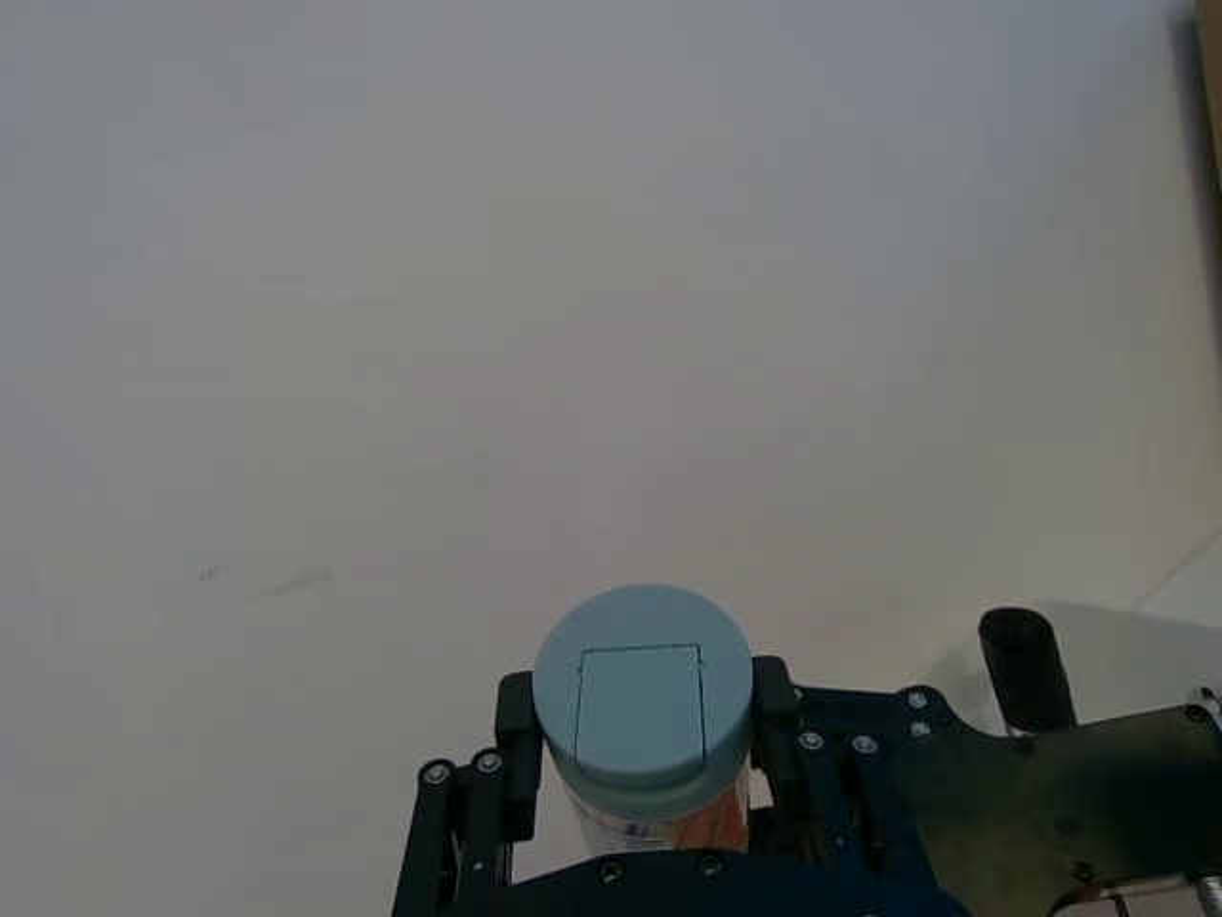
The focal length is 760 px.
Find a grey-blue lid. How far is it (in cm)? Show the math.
Location: (642, 673)
Endpoints: (642, 585), (642, 820)
Apparent size = 820 - 585 = 235 px
Physical size: about 5.4 cm
Distance = focal length * physical size / apparent size = 760 * 5.4 / 235 = 17.5 cm
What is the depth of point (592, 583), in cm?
44.7
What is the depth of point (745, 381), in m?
0.494
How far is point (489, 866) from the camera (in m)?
0.148
